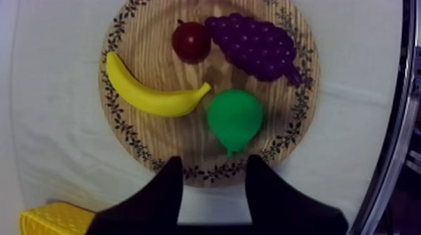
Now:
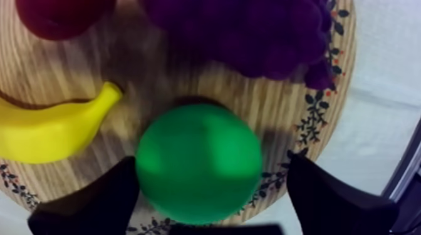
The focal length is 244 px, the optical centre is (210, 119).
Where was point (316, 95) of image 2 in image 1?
[300, 92]
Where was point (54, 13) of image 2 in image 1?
[189, 49]
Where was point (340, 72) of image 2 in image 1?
[312, 80]
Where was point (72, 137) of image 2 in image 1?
[185, 104]
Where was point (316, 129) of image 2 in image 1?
[304, 111]
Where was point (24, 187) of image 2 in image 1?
[140, 140]
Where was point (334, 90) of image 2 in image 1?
[310, 89]
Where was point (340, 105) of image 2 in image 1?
[315, 98]
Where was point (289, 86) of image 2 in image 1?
[287, 88]
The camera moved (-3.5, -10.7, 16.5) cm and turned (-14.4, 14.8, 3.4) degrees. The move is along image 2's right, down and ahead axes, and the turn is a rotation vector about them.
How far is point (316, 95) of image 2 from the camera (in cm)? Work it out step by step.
In image 1: (300, 92)
Lens distortion: too large to triangulate
Estimated depth ≈ 15.3 cm
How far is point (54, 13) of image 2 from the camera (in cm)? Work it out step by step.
In image 1: (189, 49)
Lens distortion: too large to triangulate
Estimated depth ≈ 8.6 cm
